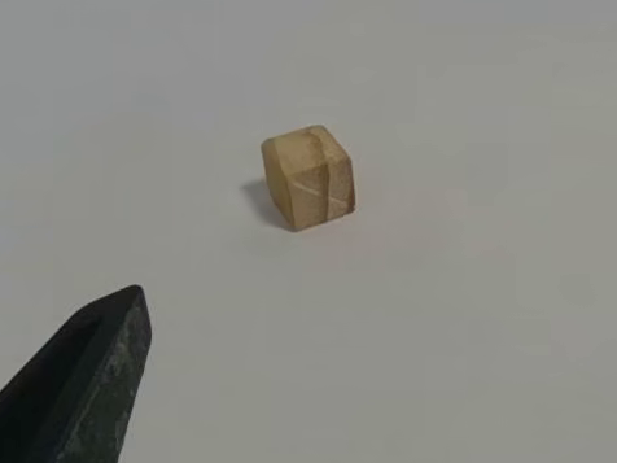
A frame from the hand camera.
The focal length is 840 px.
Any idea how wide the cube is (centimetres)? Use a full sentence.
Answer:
Measured across, the cube comes to 3.1 cm.
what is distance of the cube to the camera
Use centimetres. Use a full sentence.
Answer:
From where the picture was taken, the cube is about 29.4 cm away.
